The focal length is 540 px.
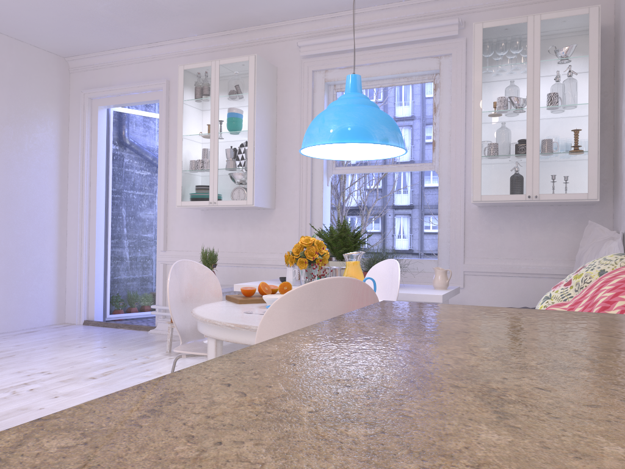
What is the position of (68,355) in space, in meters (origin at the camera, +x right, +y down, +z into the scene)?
(-1.96, 0.97, 4.34)

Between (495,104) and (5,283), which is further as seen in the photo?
(5,283)

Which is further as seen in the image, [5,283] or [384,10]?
[5,283]

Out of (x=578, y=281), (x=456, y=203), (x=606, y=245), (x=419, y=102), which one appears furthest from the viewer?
(x=419, y=102)

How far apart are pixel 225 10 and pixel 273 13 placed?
412mm

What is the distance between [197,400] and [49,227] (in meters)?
6.13

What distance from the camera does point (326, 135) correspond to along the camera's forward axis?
2625 millimetres

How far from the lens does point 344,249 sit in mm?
4030

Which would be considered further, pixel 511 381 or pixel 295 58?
pixel 295 58

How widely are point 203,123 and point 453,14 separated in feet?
7.56

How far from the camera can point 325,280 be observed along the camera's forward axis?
59.6 inches

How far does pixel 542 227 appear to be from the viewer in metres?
4.08

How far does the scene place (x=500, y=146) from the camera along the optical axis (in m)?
3.84

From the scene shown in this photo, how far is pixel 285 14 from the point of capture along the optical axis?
477cm

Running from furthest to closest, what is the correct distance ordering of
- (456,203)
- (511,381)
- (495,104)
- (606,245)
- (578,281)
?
(456,203), (495,104), (606,245), (578,281), (511,381)

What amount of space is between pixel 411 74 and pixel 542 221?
1630 mm

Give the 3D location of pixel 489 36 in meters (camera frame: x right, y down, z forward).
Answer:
(1.27, -1.42, 3.88)

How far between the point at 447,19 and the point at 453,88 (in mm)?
534

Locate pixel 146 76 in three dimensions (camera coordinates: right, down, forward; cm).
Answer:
(-173, -164, 562)

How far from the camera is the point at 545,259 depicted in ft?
13.4

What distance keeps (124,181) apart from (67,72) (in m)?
1.33

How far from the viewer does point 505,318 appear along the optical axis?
727 millimetres

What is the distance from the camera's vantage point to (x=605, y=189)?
12.9ft
